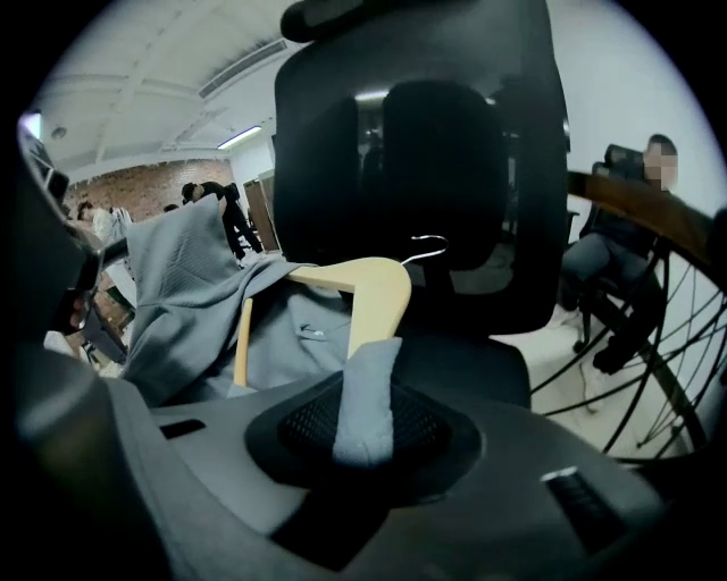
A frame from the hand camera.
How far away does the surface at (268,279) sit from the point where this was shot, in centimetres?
Depth: 17.1 centimetres.
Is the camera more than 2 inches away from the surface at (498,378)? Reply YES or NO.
YES
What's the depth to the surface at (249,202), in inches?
63.8 inches or so.
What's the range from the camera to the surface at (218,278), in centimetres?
Roughly 24.8 centimetres.
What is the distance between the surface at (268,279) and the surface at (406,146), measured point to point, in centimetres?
Around 21.7 centimetres, point to point.
